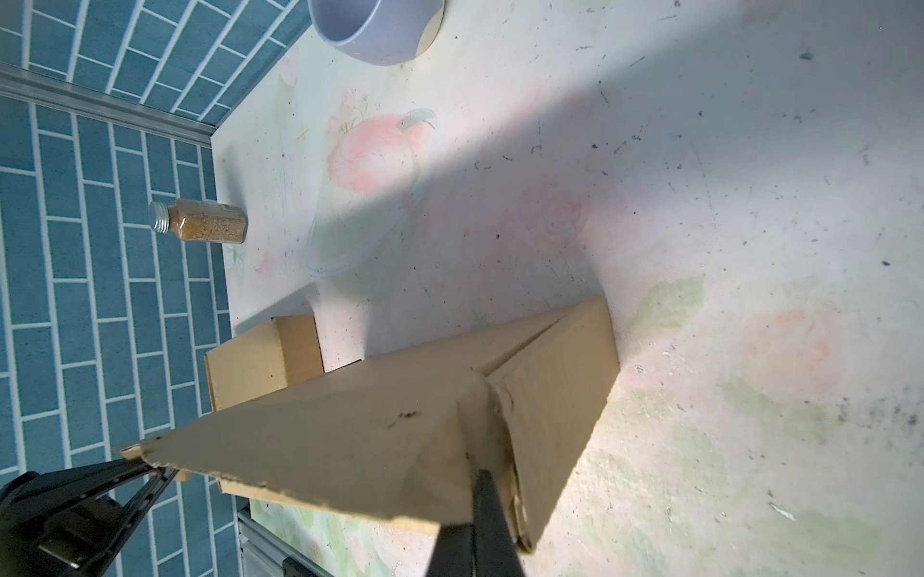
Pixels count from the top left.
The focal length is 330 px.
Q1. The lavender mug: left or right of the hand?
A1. left

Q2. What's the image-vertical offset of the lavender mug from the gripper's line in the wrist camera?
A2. up by 0.154m

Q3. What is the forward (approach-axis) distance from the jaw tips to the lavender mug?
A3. roughly 0.253m

